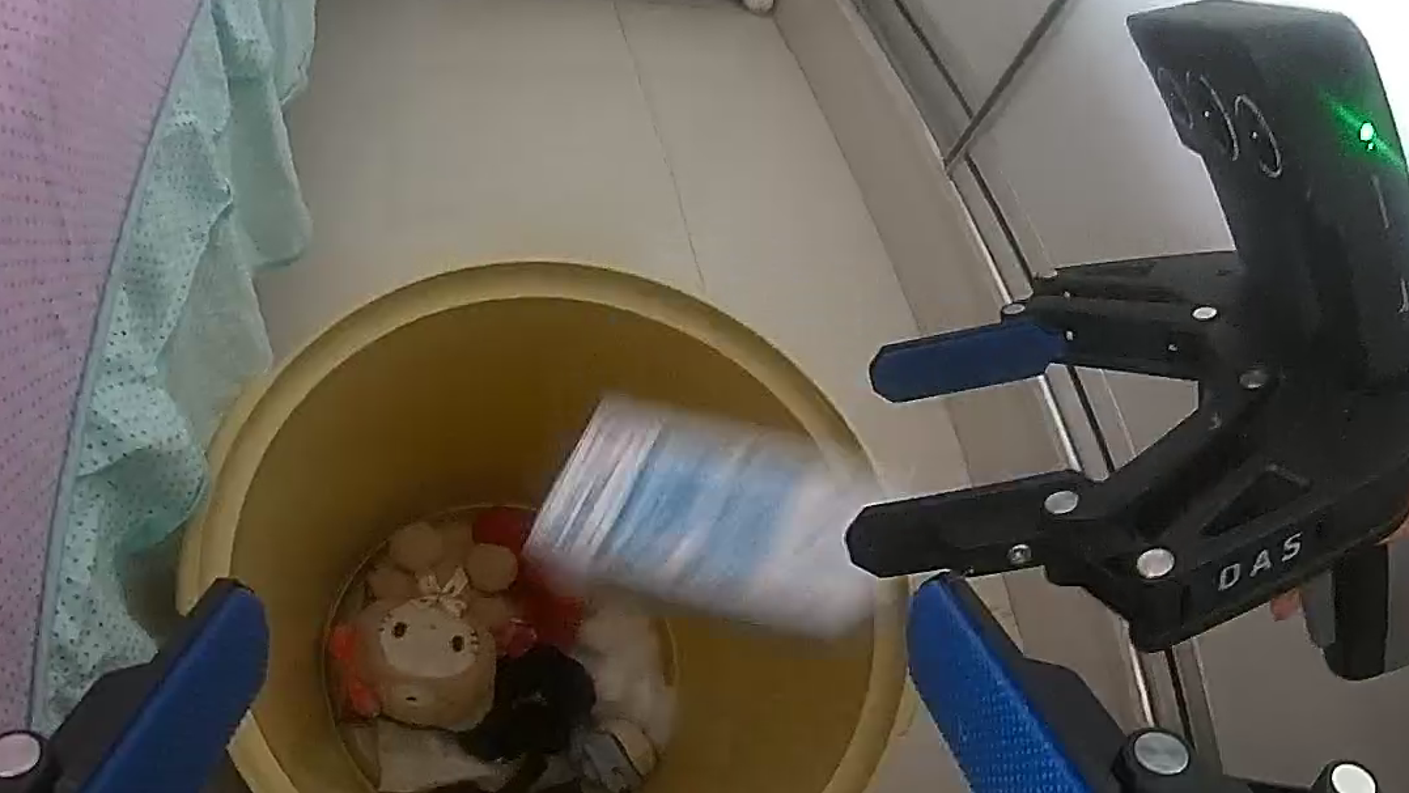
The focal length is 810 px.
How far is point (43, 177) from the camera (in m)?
0.159
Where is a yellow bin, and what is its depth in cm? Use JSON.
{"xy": [455, 387], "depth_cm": 39.3}
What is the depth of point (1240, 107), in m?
0.125
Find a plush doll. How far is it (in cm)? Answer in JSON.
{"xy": [420, 653], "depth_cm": 47.4}
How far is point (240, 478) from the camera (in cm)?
28.5
